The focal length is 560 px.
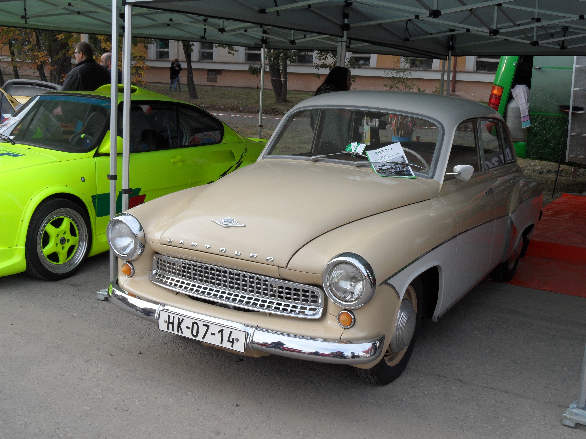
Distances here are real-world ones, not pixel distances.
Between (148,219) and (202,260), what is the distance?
0.57m

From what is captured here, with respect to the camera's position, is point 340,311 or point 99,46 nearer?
point 340,311

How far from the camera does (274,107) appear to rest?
23348mm

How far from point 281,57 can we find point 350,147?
1960cm

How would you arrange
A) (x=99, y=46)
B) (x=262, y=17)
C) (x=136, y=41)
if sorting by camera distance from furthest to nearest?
(x=99, y=46), (x=136, y=41), (x=262, y=17)

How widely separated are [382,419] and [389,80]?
2294cm

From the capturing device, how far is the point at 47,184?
4632 millimetres

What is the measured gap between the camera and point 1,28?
14.7 metres

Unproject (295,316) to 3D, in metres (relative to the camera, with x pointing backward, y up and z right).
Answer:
(-2.81, -0.49, 0.01)

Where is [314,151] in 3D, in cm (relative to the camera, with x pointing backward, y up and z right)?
(-423, 52, 17)

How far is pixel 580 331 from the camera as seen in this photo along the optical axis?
432cm

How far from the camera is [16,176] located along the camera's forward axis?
4499 mm

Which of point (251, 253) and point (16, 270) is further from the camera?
point (16, 270)

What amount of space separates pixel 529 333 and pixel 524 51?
5.64 meters

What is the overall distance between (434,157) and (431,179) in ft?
0.69

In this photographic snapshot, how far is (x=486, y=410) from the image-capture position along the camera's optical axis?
3.12 m

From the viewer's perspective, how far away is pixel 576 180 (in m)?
11.2

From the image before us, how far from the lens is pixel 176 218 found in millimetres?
3294

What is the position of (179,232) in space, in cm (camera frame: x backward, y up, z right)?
(-314, -8, -64)

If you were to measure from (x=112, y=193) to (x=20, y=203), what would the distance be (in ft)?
2.38

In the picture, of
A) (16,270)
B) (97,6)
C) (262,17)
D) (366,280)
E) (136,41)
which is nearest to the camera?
(366,280)

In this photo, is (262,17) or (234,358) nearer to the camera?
(234,358)

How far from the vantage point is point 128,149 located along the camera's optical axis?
441cm
